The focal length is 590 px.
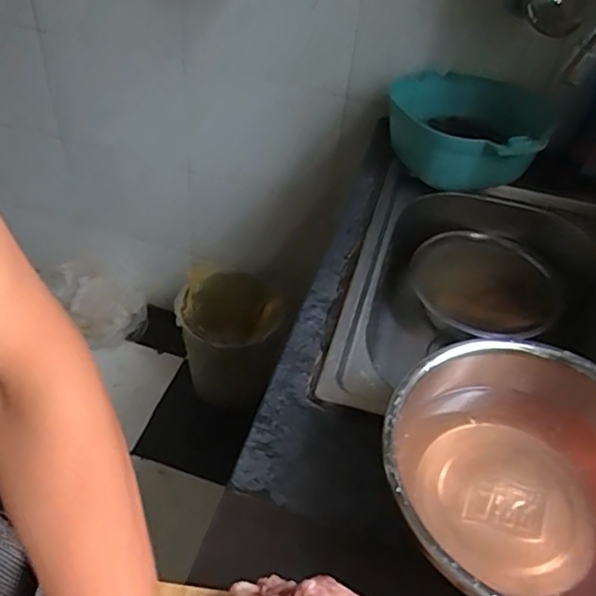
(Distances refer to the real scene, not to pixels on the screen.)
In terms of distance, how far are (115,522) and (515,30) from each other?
84.8 cm

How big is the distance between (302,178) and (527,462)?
82.7cm

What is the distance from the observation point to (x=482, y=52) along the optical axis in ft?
3.069

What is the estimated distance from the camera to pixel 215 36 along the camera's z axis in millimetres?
1098

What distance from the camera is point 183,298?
4.242 feet

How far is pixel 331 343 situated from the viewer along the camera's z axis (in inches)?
27.78

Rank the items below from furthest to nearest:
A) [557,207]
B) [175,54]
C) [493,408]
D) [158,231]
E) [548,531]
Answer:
[158,231] → [175,54] → [557,207] → [493,408] → [548,531]

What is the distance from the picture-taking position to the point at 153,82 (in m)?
1.237

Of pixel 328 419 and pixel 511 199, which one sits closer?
pixel 328 419

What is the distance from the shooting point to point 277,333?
1335 mm

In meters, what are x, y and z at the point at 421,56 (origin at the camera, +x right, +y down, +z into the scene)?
(0.203, -0.396, 0.982)

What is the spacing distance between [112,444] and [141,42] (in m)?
1.063

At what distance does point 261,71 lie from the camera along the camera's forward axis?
112.5 cm

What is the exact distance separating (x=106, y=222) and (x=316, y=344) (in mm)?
978

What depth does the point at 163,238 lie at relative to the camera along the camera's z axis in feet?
4.898

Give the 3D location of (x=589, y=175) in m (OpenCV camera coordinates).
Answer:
(0.479, -0.202, 0.992)

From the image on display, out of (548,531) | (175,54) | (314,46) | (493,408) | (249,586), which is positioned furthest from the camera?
(175,54)

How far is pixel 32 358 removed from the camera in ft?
0.924

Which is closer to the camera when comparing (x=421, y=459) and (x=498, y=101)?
(x=421, y=459)

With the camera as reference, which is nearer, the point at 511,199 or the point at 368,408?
the point at 368,408

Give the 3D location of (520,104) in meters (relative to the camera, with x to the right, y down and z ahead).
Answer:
(0.363, -0.316, 0.984)

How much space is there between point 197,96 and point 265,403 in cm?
81.1

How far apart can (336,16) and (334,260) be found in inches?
17.55
